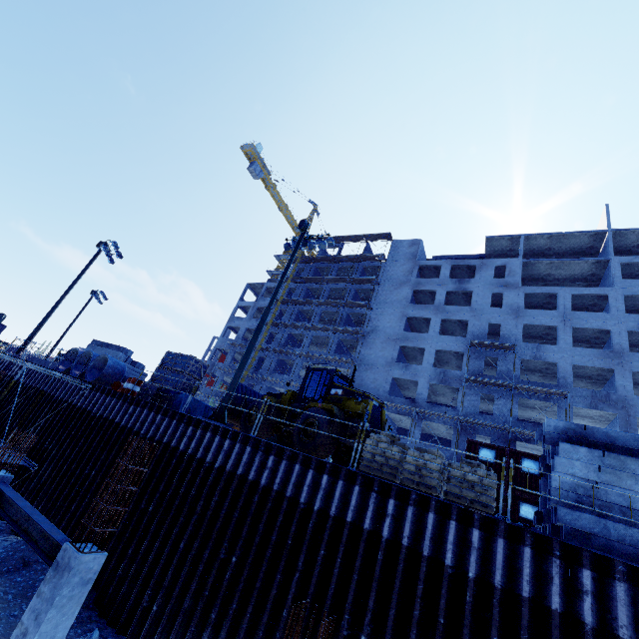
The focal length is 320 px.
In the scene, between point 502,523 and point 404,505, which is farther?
point 404,505

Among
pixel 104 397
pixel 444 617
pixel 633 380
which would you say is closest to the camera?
pixel 444 617

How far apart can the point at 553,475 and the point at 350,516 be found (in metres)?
5.20

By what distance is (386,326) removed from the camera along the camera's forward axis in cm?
3931

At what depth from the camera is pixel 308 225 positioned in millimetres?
17766

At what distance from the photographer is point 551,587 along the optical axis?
648cm

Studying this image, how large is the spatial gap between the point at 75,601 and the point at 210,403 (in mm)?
39446

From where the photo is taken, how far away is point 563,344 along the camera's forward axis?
3044cm

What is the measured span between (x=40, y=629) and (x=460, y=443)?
30.5 metres

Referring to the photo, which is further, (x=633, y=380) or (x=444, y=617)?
(x=633, y=380)

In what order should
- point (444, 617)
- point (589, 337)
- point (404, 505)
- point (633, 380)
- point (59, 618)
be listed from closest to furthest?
point (59, 618), point (444, 617), point (404, 505), point (633, 380), point (589, 337)

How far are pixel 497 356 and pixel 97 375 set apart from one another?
33.9 meters

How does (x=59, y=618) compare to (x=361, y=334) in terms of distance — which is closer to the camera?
(x=59, y=618)

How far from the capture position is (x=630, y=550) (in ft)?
22.2

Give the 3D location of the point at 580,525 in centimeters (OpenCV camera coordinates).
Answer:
(591, 467, 723)

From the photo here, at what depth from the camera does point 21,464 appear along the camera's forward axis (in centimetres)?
1409

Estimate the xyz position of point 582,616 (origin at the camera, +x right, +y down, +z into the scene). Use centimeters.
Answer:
(505, 571, 614)

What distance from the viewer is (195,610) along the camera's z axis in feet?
29.7

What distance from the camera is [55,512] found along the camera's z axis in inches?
510

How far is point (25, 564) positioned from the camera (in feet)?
37.5

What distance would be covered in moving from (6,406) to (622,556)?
27.8m

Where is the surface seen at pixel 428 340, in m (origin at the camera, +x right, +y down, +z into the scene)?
(12.36, 2.43, 36.12)

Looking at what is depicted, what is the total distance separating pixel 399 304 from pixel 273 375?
746 inches
